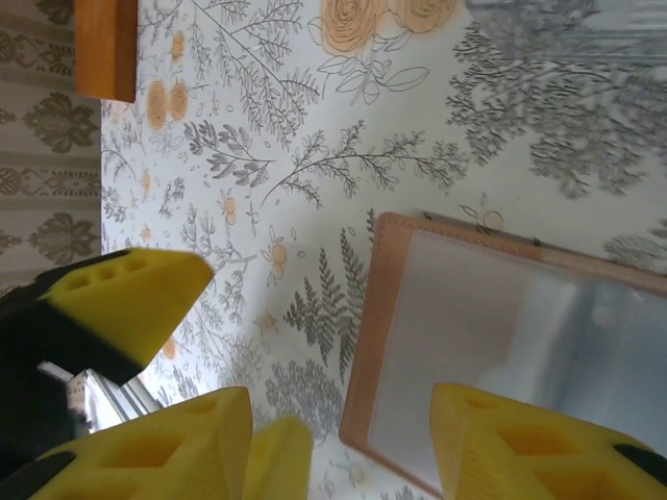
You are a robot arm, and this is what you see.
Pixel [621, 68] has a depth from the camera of 115 mm.
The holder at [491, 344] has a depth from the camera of 149 mm.
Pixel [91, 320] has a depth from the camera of 172 mm.
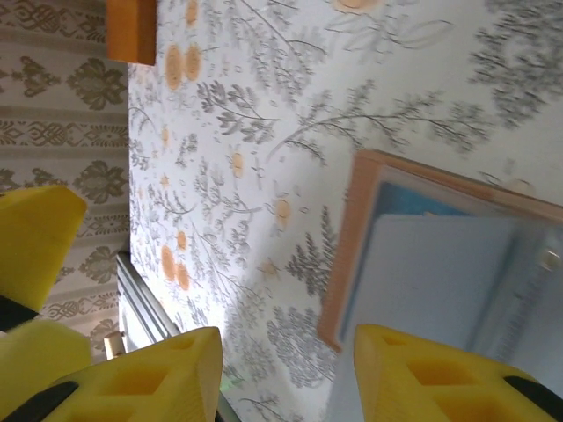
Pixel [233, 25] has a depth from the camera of 231 mm.
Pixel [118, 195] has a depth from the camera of 542 mm.
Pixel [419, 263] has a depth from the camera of 143 mm.
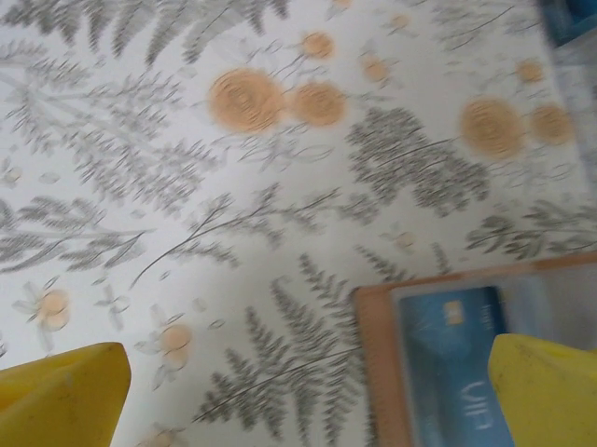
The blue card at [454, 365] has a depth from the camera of 173 mm.
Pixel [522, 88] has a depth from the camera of 229 mm.
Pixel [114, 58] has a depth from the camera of 198 mm.
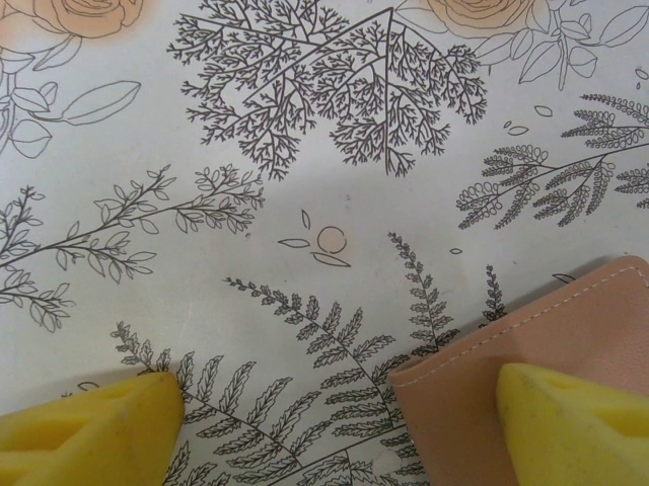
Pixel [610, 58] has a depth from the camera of 117 mm.
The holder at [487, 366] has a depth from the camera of 97 mm.
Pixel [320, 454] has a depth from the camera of 98 mm.
